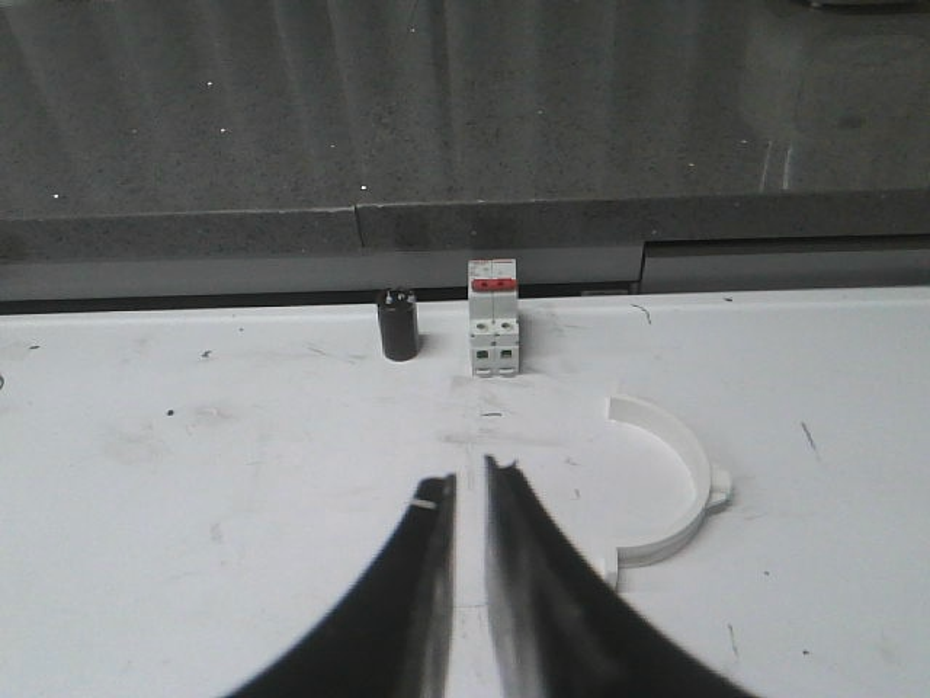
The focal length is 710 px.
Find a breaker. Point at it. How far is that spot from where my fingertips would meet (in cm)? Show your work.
Where the fingertips would meet: pixel (478, 528), depth: about 11.7 cm
Breaker: pixel (491, 277), depth: about 50.9 cm
Ahead = object depth - fingertip depth = 50.9 - 11.7 = 39.2 cm
Right of the fingertips: about 1.9 cm
Down from the fingertips: about -7.1 cm
Total distance = sqrt(ahead^2 + right^2 + down^2) = sqrt(39.2^2 + 1.9^2 + (-7.1)^2) = 39.9 cm
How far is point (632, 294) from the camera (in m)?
0.613
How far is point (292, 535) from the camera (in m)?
0.436
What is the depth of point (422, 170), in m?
0.587
